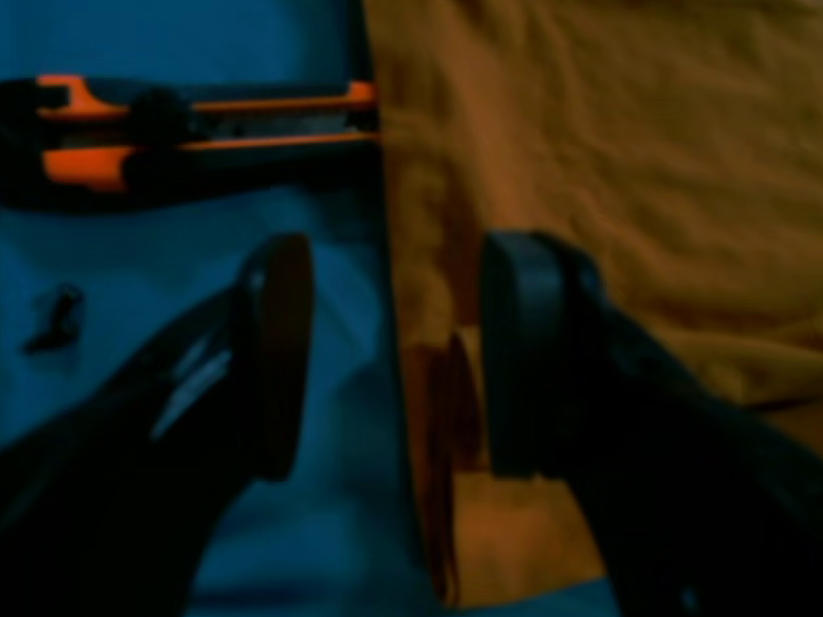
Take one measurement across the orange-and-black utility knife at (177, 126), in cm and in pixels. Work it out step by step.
True size ≈ 3.9 cm
Opposite edges: (177, 85), (177, 201)
Apparent size = 201 - 85 = 116 px
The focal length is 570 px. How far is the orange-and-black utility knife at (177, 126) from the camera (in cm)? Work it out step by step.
Depth = focal length × true size / apparent size = 570 × 3.9 / 116 = 19.2 cm
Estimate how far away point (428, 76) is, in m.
0.214
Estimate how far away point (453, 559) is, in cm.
19.4
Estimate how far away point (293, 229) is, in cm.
21.6
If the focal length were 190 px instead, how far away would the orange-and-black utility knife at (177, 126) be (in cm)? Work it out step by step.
Depth = focal length × true size / apparent size = 190 × 3.9 / 116 = 6.4 cm
